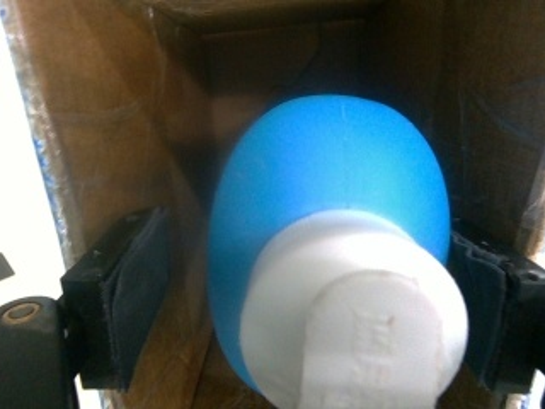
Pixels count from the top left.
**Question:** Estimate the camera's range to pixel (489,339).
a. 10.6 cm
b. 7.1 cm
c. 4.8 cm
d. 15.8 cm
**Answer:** b

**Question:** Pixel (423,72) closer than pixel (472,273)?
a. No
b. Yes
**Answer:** a

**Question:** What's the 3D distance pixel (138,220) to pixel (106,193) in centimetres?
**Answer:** 1.3 cm

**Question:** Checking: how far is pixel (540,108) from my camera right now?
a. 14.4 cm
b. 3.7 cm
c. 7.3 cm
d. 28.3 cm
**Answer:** c

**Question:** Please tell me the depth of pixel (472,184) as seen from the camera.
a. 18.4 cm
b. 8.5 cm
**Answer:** b

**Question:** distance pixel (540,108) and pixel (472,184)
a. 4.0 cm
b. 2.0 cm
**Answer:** b

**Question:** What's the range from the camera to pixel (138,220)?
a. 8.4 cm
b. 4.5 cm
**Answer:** a

